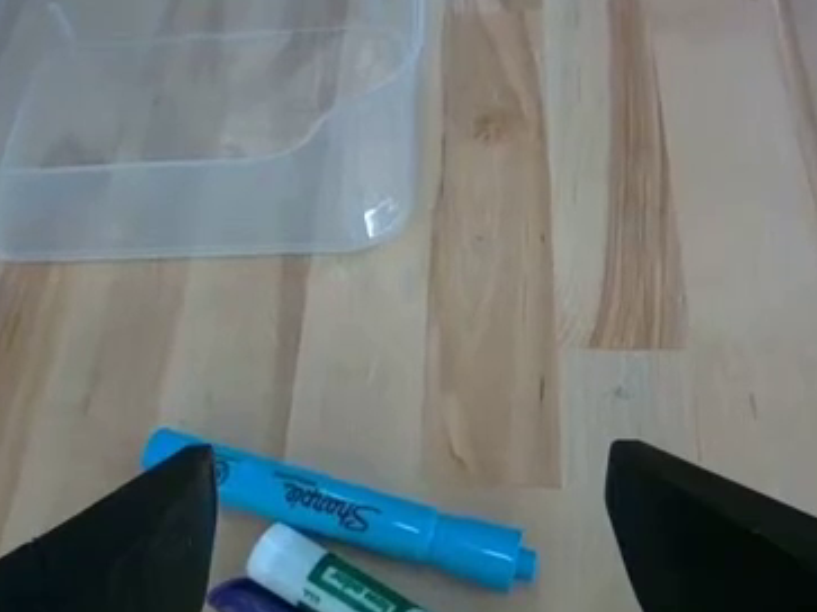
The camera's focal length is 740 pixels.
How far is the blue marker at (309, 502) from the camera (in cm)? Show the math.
Physical span ≈ 12.1 cm
Edge pixels: (143, 454), (534, 567)
Span in the image = √((534 − 143)² + (567 − 454)²) = 407 px
Distance = focal length × physical span / span in the image = 740 × 12.1 / 407 = 22.0 cm
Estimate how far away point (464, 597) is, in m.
0.210
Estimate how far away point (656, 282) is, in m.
0.251
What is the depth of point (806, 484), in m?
0.213
